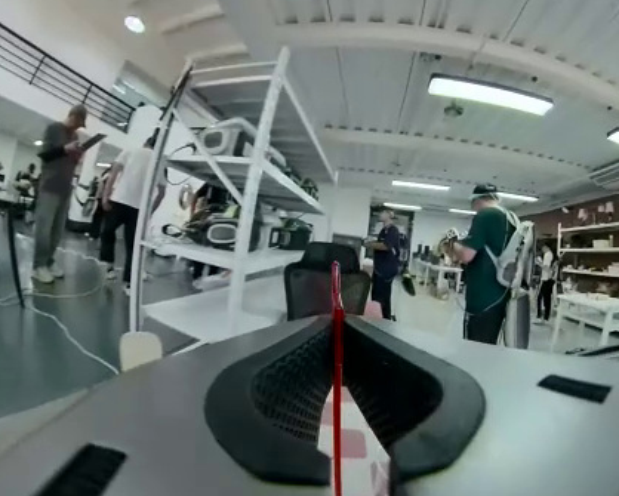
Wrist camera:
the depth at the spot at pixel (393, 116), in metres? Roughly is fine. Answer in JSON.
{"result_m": 2.55}
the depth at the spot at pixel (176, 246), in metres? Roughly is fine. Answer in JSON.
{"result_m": 0.97}
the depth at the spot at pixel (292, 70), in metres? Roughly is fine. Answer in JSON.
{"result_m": 1.99}
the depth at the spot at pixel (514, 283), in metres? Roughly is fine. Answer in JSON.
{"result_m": 0.99}
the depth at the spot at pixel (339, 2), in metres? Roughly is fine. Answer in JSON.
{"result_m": 1.07}
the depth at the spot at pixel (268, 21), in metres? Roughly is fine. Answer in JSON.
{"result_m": 1.29}
